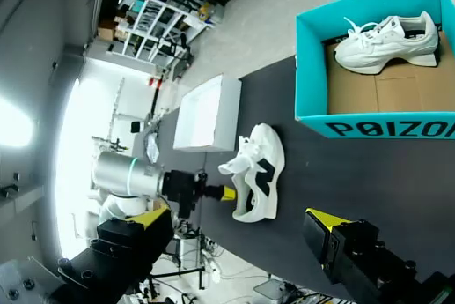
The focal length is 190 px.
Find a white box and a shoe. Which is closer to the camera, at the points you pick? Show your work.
White box: pixel (207, 113), depth ≈ 90.1 cm
Shoe: pixel (260, 171), depth ≈ 49.7 cm
Comparison: 49.7 < 90.1
Answer: shoe
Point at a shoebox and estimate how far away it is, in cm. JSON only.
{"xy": [396, 125], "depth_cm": 23.1}
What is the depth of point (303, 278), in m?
0.396
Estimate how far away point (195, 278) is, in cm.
208.6
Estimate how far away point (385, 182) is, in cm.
30.5
